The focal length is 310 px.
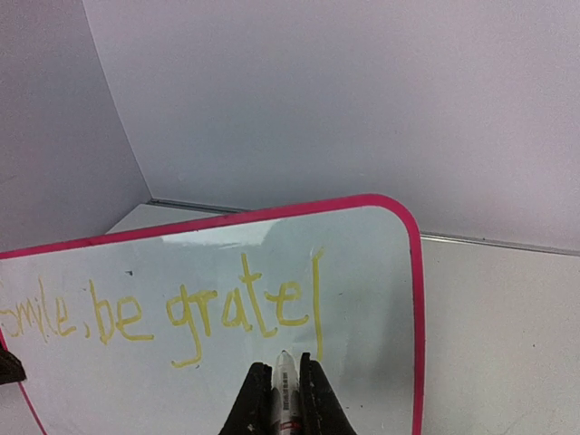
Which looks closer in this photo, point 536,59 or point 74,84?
point 536,59

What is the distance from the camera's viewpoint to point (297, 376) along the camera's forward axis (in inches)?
3.23

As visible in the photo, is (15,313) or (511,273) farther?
(511,273)

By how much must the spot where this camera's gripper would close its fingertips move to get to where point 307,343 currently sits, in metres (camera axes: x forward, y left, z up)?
(0.065, -0.011, -0.016)

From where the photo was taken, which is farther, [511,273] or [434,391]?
[511,273]

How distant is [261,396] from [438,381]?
310 millimetres

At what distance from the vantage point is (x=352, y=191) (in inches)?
21.49

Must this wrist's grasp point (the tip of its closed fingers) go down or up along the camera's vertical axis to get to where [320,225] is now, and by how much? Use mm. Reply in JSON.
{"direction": "up", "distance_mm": 48}

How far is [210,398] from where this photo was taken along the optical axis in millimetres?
173

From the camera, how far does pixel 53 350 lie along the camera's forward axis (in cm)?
19.2

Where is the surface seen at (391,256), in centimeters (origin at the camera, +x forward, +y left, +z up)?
(14.1, -5.1, -1.8)

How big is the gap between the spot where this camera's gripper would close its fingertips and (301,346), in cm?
6.9

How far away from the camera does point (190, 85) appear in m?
0.57

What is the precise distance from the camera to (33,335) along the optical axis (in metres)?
0.19

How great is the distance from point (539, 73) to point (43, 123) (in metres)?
0.93

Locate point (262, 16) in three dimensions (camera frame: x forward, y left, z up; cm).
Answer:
(42.1, 3.3, 31.6)

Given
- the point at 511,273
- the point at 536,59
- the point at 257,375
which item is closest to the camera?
the point at 257,375

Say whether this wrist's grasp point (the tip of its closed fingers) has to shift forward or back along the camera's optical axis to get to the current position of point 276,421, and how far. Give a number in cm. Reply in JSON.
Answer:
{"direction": "back", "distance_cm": 3.1}

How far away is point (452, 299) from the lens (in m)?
0.37

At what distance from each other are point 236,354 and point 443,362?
0.27 meters

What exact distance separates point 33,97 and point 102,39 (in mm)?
218

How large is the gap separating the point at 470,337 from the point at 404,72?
36.0 cm

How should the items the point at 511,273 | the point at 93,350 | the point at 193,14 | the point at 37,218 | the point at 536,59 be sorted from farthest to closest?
the point at 37,218, the point at 193,14, the point at 511,273, the point at 536,59, the point at 93,350

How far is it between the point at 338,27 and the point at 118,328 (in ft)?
1.45

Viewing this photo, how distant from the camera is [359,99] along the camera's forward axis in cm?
43.8

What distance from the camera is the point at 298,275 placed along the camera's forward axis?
6.21 inches

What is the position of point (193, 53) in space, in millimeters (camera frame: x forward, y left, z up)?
(518, 169, 310)
